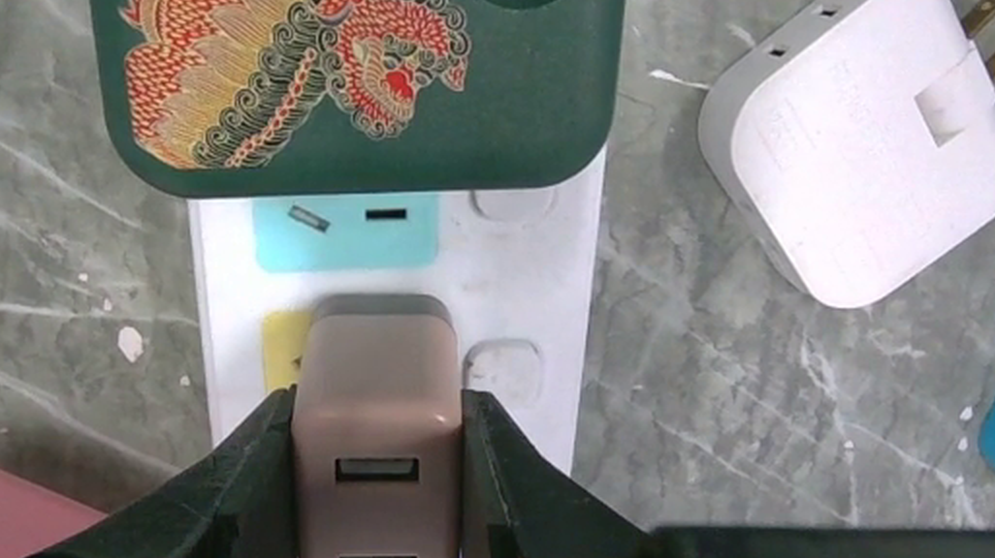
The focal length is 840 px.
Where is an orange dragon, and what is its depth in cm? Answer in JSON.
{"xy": [286, 20], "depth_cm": 8.4}
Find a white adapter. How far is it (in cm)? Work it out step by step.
Pixel: (858, 148)
Edge pixels: (750, 220), (978, 56)
Span in pixels = sqrt((978 - 750)^2 + (220 - 56)^2) = 281 px
True span: about 5.8 cm
Distance from the camera = focal length * true span / span in pixels = 840 * 5.8 / 281 = 17.3 cm
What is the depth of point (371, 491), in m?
0.126
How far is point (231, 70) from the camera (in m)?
0.085
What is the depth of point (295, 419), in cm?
12.5
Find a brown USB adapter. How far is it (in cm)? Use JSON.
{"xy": [377, 398], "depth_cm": 12.6}
